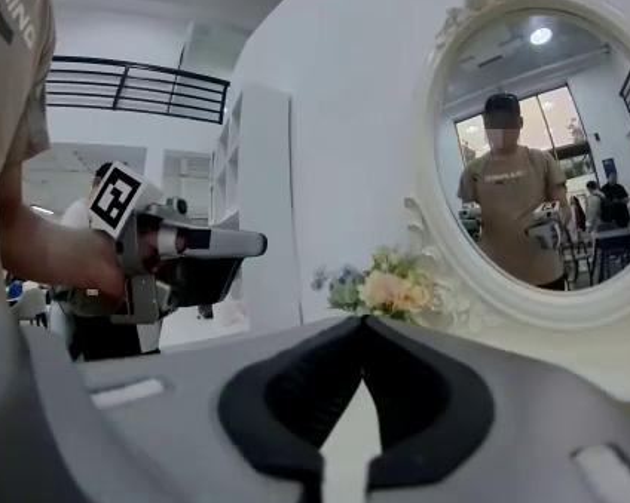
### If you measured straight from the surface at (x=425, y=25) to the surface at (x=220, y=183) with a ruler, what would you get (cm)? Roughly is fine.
About 153 cm apart.

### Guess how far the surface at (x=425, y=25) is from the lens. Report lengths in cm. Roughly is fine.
Around 37 cm.

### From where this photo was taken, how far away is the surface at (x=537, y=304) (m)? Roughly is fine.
I'd say 0.28 m.

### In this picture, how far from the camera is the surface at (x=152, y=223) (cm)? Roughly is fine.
That's 22 cm.

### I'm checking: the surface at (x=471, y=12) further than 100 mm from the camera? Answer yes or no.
Yes

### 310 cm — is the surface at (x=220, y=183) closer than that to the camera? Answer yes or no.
Yes

